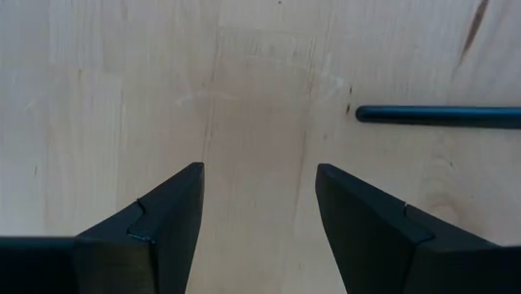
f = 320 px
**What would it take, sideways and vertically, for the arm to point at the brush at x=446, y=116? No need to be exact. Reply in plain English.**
72 millimetres to the right and 17 millimetres up, then it's aligned.

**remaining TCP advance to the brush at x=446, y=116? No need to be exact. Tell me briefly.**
15 millimetres along the approach axis.

